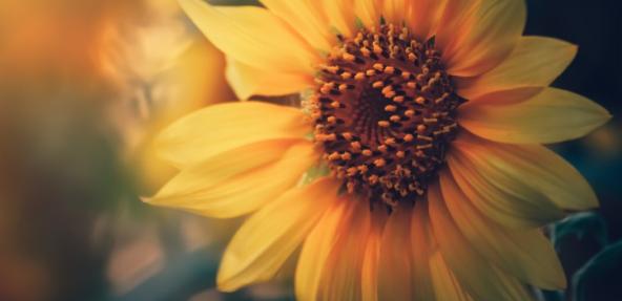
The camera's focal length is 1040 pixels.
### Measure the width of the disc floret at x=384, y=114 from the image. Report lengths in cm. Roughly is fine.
That'd be about 5 centimeters.

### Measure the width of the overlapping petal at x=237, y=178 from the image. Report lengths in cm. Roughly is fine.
That'd be about 2 centimeters.

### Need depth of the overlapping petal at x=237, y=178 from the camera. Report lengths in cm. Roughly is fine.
28 centimeters from the camera.

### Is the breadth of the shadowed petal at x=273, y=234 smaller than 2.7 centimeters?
Yes.

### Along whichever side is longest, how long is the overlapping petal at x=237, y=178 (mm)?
It's 47 millimeters long.

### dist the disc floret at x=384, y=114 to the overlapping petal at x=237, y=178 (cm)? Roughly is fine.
Straight line: 4 centimeters.

